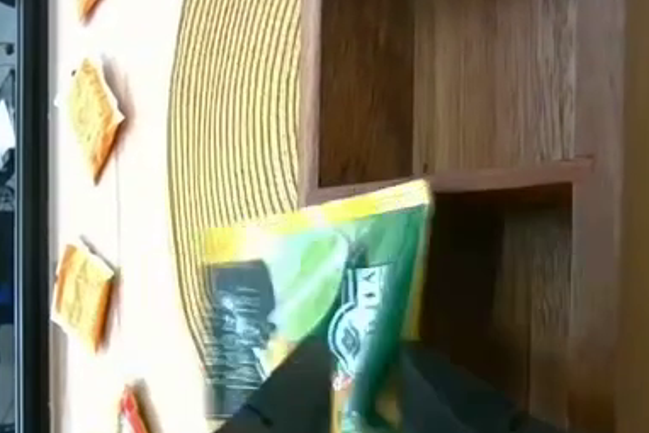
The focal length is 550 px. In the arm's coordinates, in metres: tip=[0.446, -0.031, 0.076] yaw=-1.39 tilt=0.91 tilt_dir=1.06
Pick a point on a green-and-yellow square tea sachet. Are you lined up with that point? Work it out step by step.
Green-and-yellow square tea sachet: at (315, 338)
Going straight down, the gripper lands at: (370, 362)
Offset right in the picture ≈ -0.005 m
Offset up in the picture ≈ 0.004 m
Picture right, in the arm's axes = (cos(yaw), sin(yaw)) = (cos(-1.39), sin(-1.39)) = (0.180, -0.984)
Picture up, in the arm's axes = (-sin(yaw), cos(yaw)) = (0.984, 0.180)
Move = offset right × picture right + offset up × picture up = -0.005 × (0.180, -0.984) + 0.004 × (0.984, 0.180) = (0.003, 0.006) m
New position = tip + move = (0.446, -0.031) + (0.003, 0.006) = (0.449, -0.025) m
Length of the move = √(0.003² + 0.006²) = 0.007 m
Lined up (within 0.02 m)? 0.007 < 0.02, so yes
